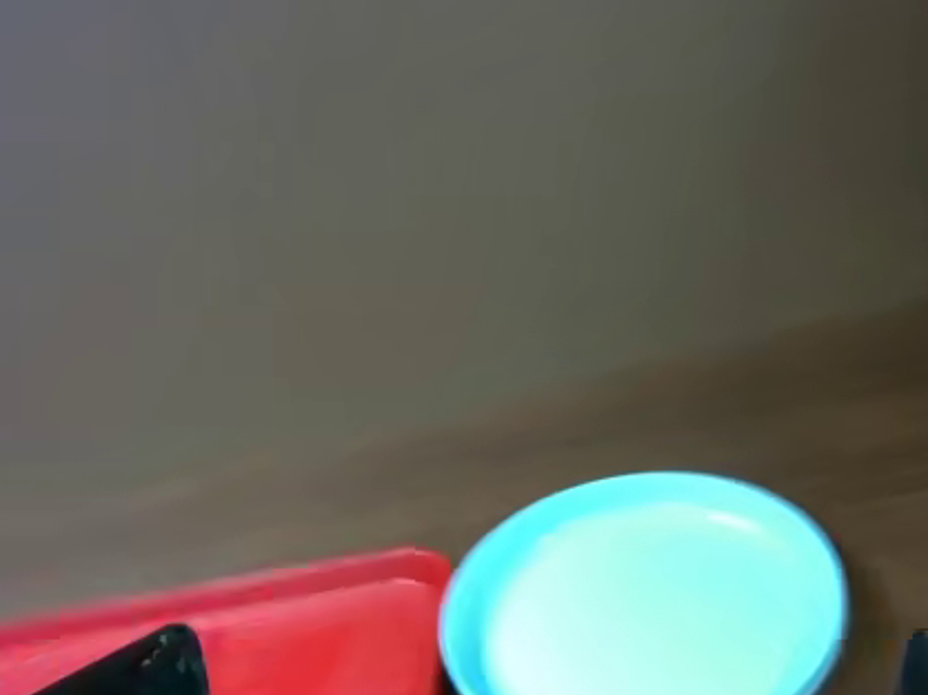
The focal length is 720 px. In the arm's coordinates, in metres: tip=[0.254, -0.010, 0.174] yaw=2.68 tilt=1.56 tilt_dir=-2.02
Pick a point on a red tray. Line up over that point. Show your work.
Red tray: at (318, 633)
Spot straight below the gripper: below the picture
Gap right in the picture ≈ -0.182 m
Gap up in the picture ≈ 0.236 m
Picture right, in the arm's axes = (cos(yaw), sin(yaw)) = (cos(2.68), sin(2.68)) = (-0.895, 0.445)
Picture up, in the arm's axes = (-sin(yaw), cos(yaw)) = (-0.445, -0.895)
Move = gap right · picture right + gap up · picture up = -0.182 · (-0.895, 0.445) + 0.236 · (-0.445, -0.895) = (0.058, -0.292) m
Goal = tip + move = (0.254, -0.010) + (0.058, -0.292) = (0.312, -0.302) m
Distance to move = √(0.058² + (-0.292)²) = 0.298 m
Lined up already (within 0.02 m)? 0.298 ≥ 0.02, so no
